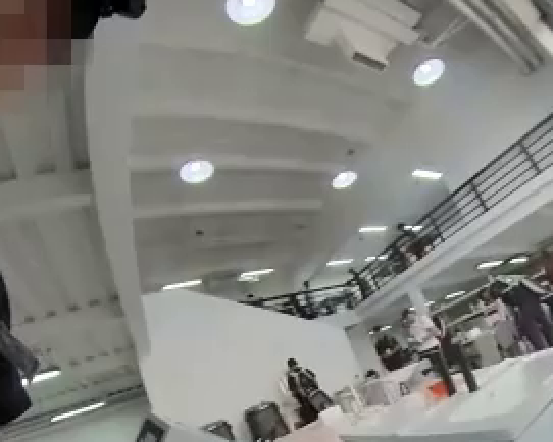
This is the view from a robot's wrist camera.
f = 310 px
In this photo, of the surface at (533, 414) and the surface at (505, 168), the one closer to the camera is the surface at (533, 414).
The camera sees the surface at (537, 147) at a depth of 4.20 m.
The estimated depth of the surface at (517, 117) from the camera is 4.49 m.
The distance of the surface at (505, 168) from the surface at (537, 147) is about 0.68 m.
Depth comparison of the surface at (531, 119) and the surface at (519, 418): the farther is the surface at (531, 119).
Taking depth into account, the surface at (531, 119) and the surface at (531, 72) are 0.91 m apart.
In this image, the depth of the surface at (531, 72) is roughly 4.31 m.
